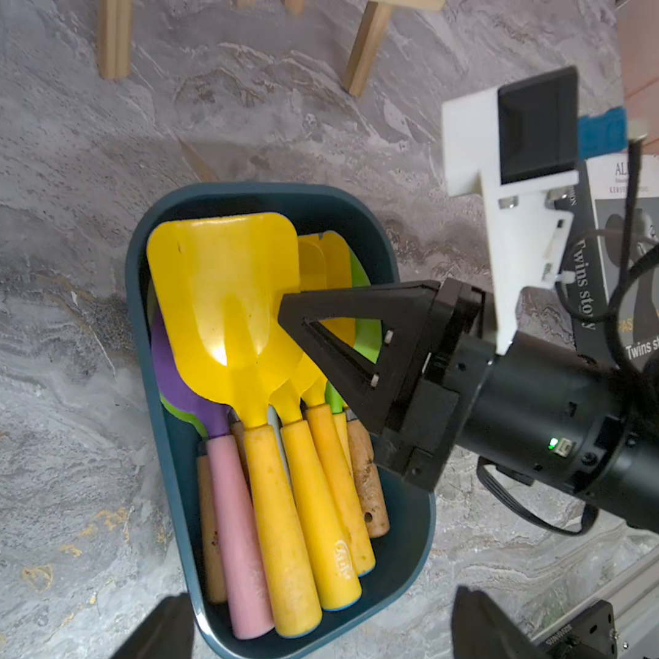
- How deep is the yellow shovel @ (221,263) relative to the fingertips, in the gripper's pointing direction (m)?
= 0.135
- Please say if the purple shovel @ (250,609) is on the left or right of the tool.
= left
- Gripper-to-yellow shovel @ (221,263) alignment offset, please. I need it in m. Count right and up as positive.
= -0.048, +0.044
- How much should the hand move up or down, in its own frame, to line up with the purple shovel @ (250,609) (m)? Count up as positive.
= -0.112
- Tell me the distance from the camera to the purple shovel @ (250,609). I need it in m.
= 0.216
